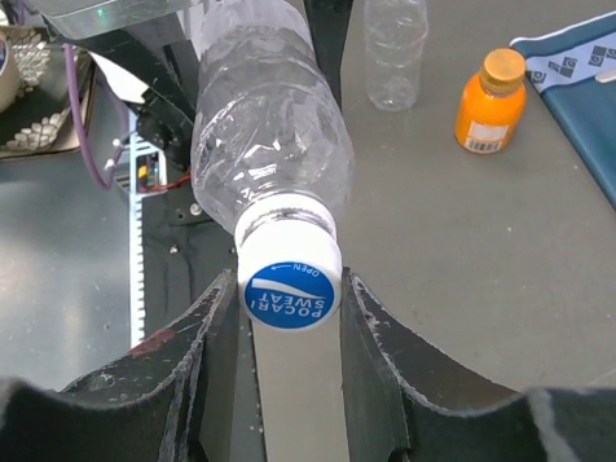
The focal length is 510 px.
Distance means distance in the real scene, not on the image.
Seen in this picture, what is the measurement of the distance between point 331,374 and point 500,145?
52.1cm

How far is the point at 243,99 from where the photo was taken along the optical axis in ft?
0.58

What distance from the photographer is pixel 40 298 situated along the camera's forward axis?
1.860 feet

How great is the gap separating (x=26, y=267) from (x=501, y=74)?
1.817 feet

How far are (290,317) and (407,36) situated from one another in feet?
1.41

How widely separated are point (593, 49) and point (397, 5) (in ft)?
0.97

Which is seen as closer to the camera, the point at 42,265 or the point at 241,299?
the point at 241,299

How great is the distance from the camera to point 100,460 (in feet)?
0.11

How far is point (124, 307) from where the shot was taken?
0.55m

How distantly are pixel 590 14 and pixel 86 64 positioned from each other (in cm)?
64.8

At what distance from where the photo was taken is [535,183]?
55.3cm

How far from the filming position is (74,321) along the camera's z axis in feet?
1.81

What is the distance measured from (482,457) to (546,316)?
1.721 feet

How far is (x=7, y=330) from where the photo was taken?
557 mm

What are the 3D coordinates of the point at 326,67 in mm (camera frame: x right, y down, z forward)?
(8, -73, 225)

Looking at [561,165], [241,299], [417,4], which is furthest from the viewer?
[561,165]

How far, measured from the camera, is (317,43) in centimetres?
20.9

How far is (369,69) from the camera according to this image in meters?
0.56

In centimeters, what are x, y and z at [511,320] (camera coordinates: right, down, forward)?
(20.2, 8.8, 50.4)

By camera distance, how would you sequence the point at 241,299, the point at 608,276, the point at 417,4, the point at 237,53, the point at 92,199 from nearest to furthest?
the point at 241,299, the point at 237,53, the point at 417,4, the point at 608,276, the point at 92,199

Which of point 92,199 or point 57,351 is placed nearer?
point 57,351

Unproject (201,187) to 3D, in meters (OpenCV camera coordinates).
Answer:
(-0.037, -0.016, 0.177)

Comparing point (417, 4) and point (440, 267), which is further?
point (440, 267)
